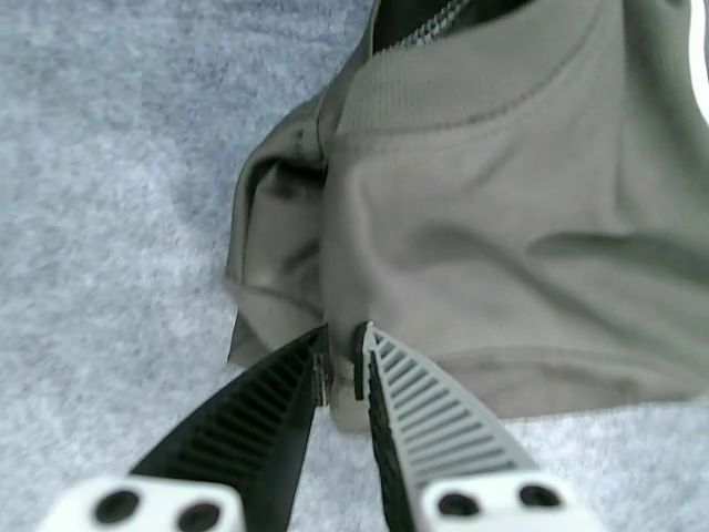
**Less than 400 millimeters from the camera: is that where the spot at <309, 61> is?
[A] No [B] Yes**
[B] Yes

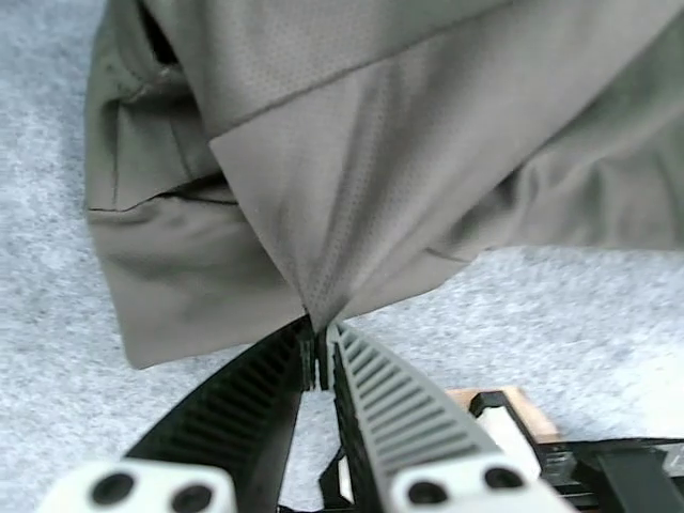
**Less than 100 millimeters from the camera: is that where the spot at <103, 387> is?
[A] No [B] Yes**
[A] No

